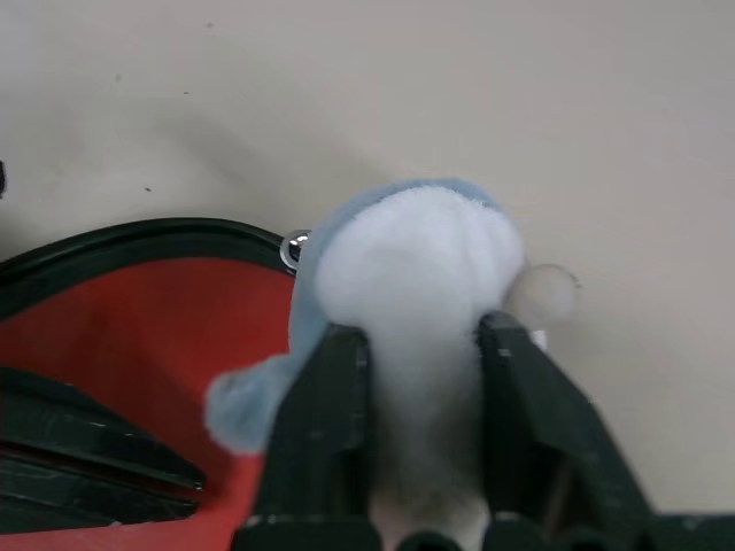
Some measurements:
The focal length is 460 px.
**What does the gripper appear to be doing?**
Gripping a soft plush item

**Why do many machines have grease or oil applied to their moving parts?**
It reduces friction and wear between the parts.

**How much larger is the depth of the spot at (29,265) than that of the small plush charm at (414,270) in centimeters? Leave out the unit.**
7

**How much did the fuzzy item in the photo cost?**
Can't tell from the photo

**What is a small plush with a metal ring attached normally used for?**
Decorating keys or bags

